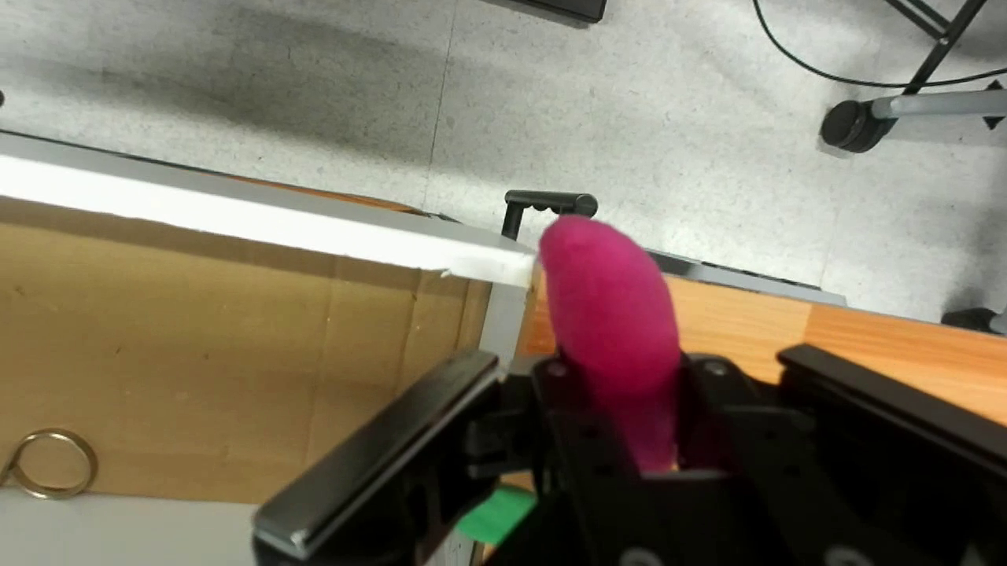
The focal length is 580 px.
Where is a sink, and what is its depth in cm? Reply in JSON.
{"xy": [235, 217], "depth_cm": 19.5}
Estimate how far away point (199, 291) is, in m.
0.26
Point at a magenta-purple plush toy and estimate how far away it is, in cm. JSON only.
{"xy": [609, 306], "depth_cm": 13.8}
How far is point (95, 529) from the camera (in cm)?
24.3
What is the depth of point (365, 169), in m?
0.77
